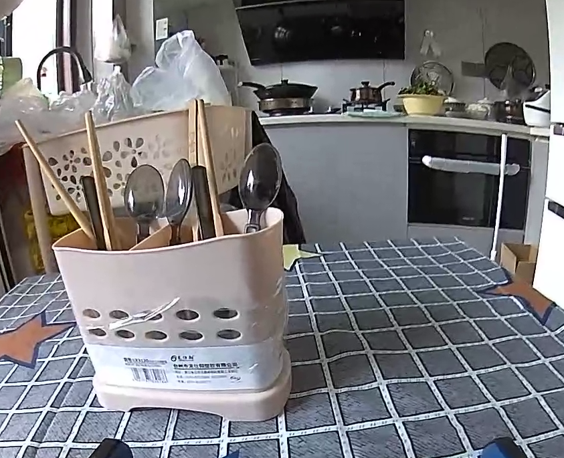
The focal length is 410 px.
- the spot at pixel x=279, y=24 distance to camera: 218 cm.
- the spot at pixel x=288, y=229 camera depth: 84 cm.
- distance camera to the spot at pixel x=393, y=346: 34 cm.
